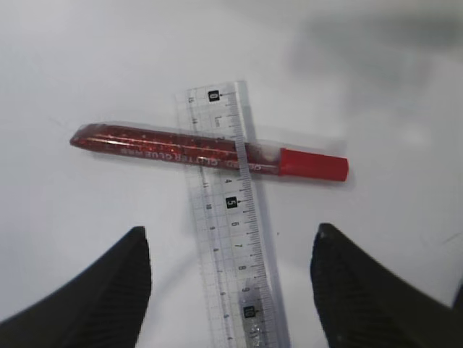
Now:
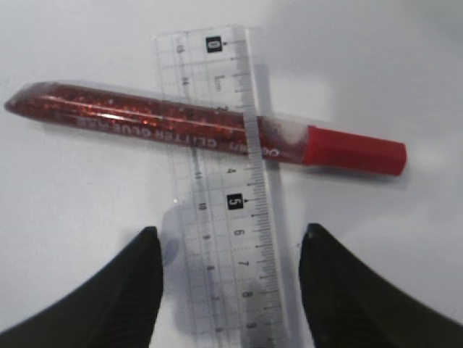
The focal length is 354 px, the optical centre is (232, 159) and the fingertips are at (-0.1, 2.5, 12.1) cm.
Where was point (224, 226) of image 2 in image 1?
[224, 220]
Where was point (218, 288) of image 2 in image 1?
[222, 264]
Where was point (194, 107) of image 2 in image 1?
[201, 138]
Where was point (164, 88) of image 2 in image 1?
[180, 126]
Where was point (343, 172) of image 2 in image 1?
[308, 181]
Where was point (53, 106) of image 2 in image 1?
[103, 140]
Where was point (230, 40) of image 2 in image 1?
[225, 92]
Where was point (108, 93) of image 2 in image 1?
[142, 130]
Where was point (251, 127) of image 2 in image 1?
[241, 150]
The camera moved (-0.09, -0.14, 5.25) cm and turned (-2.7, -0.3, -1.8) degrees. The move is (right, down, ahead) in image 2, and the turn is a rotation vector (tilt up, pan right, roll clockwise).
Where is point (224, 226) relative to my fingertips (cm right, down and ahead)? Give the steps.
In image 1: (224, 220)
Lens distortion: small
Without the rotation = (224, 220) rotated by (2.7, 0.3, 1.8) degrees = (224, 203)
Shift in y = 203 - 226 = -23 px
Pixels from centre = 203 - 159 = 44 px
Depth = (focal length * move down - pixels from centre * move ahead) / shift = (354 * (-0.14) - 44 * 5.25) / (-23) = (-49.56 - 231) / (-23) = -280.56 / (-23) = 12.2 cm
Right of the camera = (x - centre x) * depth / focal length = (224 - 232) * 12.2 / 354 = -0.3 cm
Down from the camera = (y - centre y) * depth / focal length = (226 - 159) * 12.2 / 354 = 2.3 cm
Offset = (right, down, depth) - fingertips = (-0.3, 2.3, 12.2) - (-0.1, 2.5, 12.1) = (-0.2, -0.2, 0.1) cm
Between the fingers? yes
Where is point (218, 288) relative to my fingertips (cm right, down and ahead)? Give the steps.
In image 1: (222, 264)
Lens distortion: small
Without the rotation = (222, 264) rotated by (2.7, 0.3, 1.8) degrees = (221, 246)
Shift in y = 246 - 288 = -42 px
Pixels from centre = 246 - 159 = 87 px
Depth = (focal length * move down - pixels from centre * move ahead) / shift = (354 * (-0.14) - 87 * 5.25) / (-42) = (-49.56 - 456.75) / (-42) = -506.31 / (-42) = 12.1 cm
Right of the camera = (x - centre x) * depth / focal length = (218 - 232) * 12.1 / 354 = -0.5 cm
Down from the camera = (y - centre y) * depth / focal length = (288 - 159) * 12.1 / 354 = 4.4 cm
Offset = (right, down, depth) - fingertips = (-0.5, 4.4, 12.1) - (-0.1, 2.5, 12.1) = (-0.4, 1.9, 0.0) cm
Between the fingers? maybe
